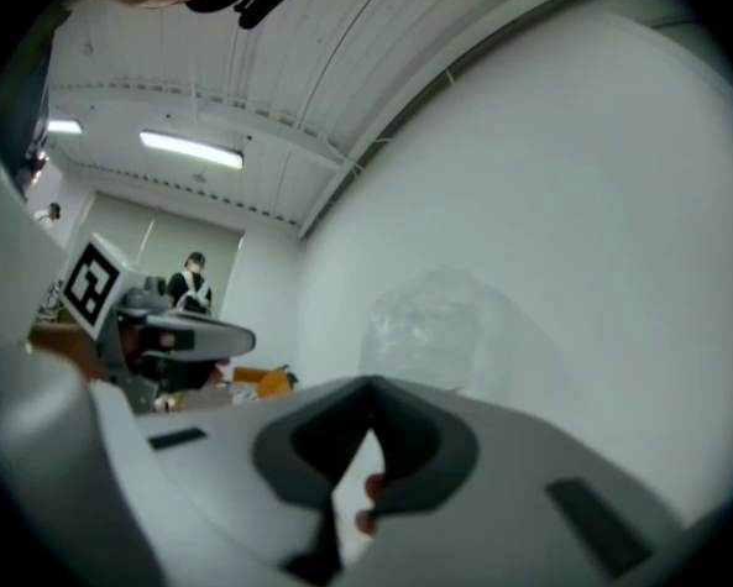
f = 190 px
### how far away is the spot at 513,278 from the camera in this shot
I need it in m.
0.40

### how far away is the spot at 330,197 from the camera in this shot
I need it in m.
2.13

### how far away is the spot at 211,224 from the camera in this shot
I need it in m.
2.66

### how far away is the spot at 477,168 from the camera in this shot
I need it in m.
0.53

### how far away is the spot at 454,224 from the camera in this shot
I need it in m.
0.60

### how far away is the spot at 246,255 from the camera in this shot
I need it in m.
2.76

